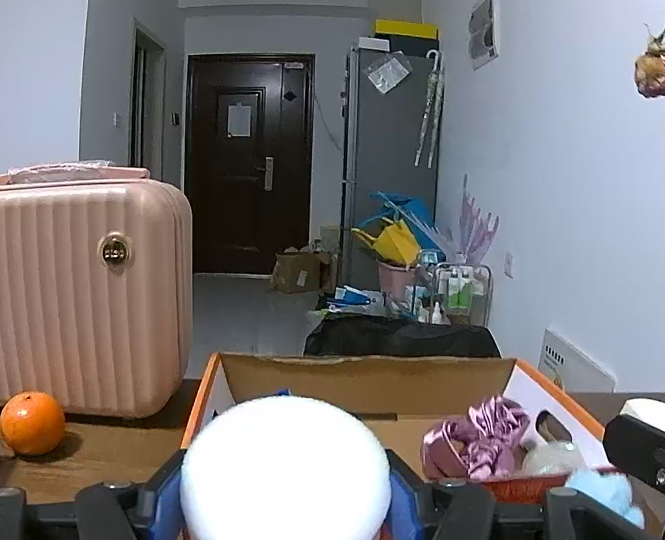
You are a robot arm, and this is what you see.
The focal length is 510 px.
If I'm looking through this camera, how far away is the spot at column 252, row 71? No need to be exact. about 4.5 m
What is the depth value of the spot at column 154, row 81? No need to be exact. about 3.8 m
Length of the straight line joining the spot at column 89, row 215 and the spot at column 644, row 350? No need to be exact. about 1.1 m
